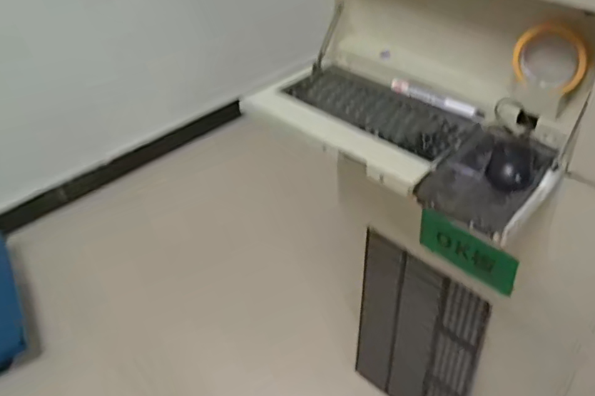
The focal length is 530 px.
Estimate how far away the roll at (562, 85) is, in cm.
71.2
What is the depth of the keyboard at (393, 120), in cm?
79.6
